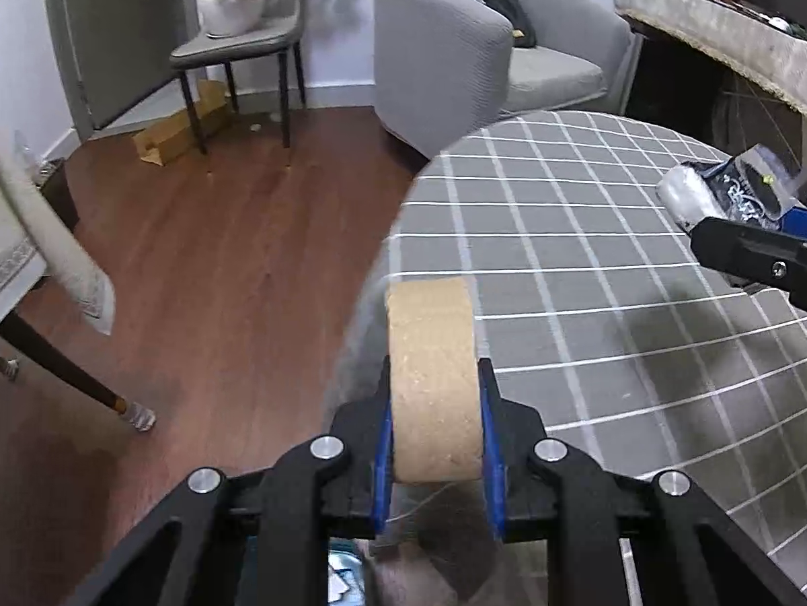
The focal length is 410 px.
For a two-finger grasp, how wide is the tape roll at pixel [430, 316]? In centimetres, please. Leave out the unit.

2.0

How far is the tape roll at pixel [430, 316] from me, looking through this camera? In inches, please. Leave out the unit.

4.1

